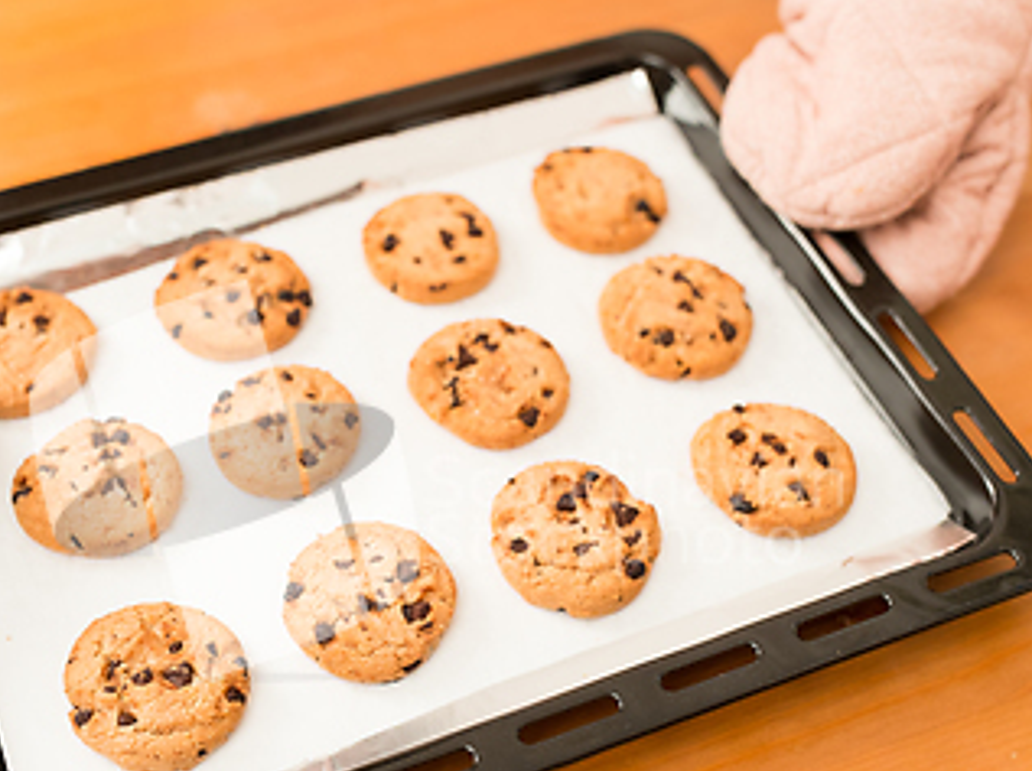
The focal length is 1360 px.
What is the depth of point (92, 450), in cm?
55.7
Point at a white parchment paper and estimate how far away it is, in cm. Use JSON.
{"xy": [395, 486], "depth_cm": 56.9}
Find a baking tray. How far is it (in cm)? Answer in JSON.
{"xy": [473, 746], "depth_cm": 49.0}
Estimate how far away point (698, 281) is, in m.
0.606
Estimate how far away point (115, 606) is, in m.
0.536
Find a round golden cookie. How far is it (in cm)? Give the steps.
Pixel: (157, 688)
Edges: (66, 694), (249, 681)
Span in pixels = √((249 - 66)² + (694 - 681)²) = 183 px
Physical span ≈ 6.8 cm
Distance from the camera = focal length · physical span / span in pixels = 1360 · 6.8 / 183 = 50.5 cm
